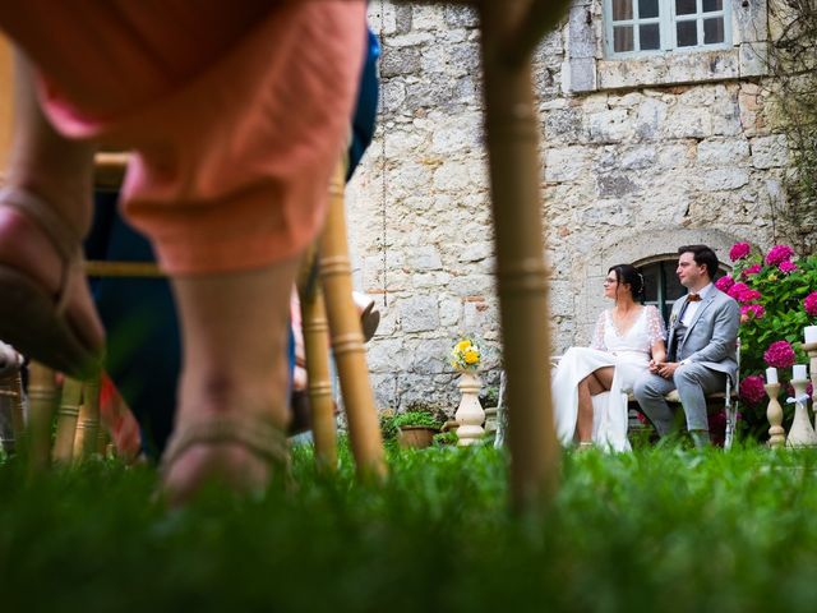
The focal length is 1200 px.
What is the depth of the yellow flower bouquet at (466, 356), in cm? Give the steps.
Edge pixels: (466, 338), (466, 370)
Real span: about 22.1 cm
Span in the image = 370 - 338 = 32 px
Distance from the camera = focal length * real span / span in the image = 1200 * 22.1 / 32 = 828.8 cm
